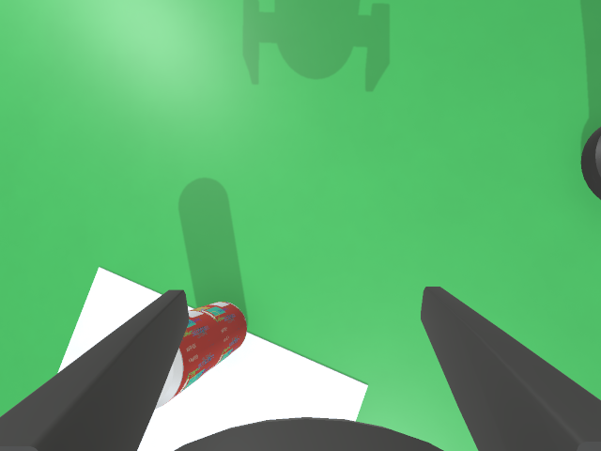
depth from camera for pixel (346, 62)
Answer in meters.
0.349
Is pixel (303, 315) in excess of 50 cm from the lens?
No.
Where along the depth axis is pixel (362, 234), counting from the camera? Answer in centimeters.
32.8
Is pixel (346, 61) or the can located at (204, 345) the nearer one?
can located at (204, 345)
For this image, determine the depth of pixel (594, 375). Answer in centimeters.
28.3
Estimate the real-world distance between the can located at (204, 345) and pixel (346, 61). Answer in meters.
0.309
